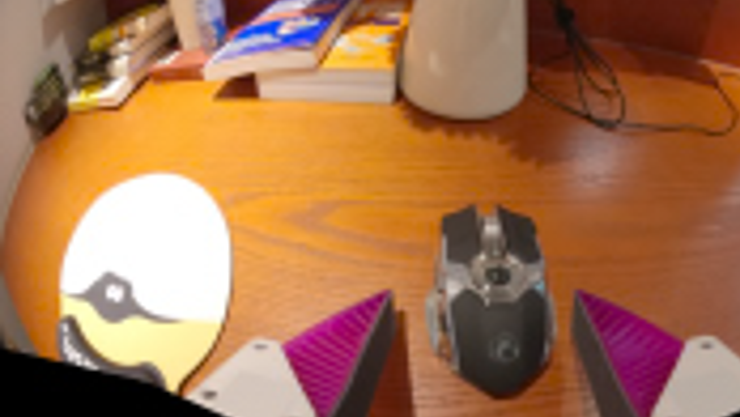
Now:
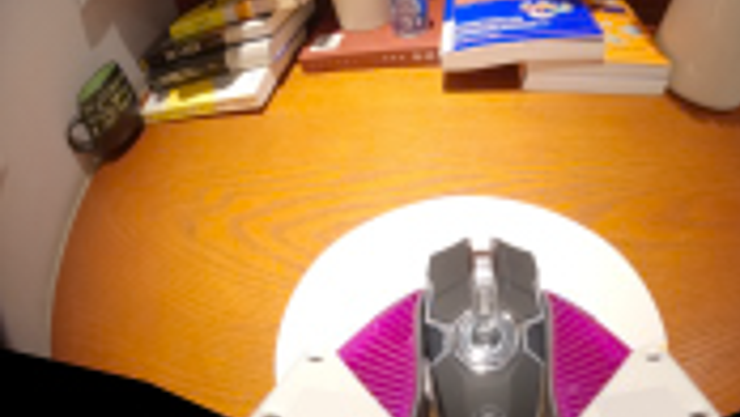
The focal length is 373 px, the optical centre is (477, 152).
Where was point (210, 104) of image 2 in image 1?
[95, 100]
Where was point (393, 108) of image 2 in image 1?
[178, 111]
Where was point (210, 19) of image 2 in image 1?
[106, 37]
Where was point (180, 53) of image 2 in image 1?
[90, 60]
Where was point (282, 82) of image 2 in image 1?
[139, 88]
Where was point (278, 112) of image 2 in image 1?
[127, 110]
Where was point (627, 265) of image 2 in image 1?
[229, 246]
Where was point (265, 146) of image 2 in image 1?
[110, 133]
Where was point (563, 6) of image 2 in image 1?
[313, 22]
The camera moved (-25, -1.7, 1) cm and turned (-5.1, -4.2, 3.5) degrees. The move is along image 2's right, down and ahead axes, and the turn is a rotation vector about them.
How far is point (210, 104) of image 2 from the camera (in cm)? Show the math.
Match in image 1: (95, 100)
Lens distortion: too large to triangulate
Depth ≈ 32.3 cm
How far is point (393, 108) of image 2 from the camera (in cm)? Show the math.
Match in image 1: (178, 111)
Lens distortion: too large to triangulate
Depth ≈ 33.5 cm
